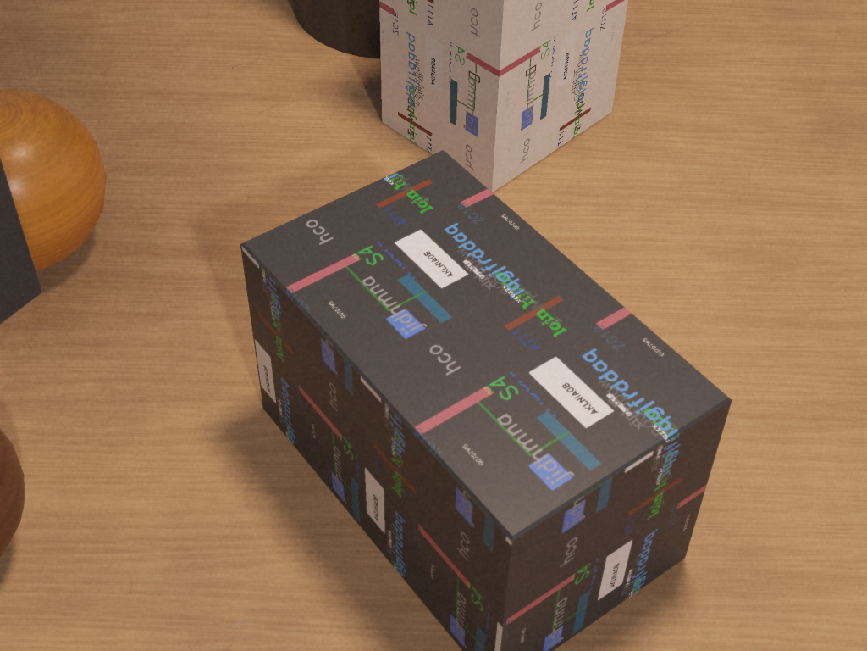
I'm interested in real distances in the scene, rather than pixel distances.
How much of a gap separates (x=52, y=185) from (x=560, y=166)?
0.190 m

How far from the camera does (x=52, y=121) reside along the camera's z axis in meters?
0.408

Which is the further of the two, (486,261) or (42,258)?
(42,258)

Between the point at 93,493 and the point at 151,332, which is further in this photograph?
the point at 151,332

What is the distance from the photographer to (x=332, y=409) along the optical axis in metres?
0.339

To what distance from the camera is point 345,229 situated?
13.58 inches

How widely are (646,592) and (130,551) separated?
148 mm

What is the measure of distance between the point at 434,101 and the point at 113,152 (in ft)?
0.418

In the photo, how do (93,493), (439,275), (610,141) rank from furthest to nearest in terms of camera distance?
(610,141) → (93,493) → (439,275)

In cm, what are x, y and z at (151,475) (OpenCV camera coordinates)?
(-8.6, 4.6, 37.7)

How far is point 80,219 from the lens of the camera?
414 mm

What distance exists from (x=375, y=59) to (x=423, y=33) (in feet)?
0.271

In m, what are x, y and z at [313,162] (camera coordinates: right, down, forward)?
(-0.046, -0.063, 0.478)

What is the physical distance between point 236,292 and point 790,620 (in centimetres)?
21.0

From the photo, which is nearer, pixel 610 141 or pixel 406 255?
pixel 406 255

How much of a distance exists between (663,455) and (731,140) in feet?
0.741

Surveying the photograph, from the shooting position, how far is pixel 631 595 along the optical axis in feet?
1.147

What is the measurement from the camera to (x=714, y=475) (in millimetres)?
380

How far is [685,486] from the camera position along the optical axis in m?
0.323

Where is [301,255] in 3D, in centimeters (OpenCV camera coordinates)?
(-3.6, -1.9, 33.8)

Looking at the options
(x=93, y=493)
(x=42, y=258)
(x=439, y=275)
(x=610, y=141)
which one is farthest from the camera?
(x=610, y=141)

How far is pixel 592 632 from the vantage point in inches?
13.49

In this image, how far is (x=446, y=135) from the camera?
468 millimetres
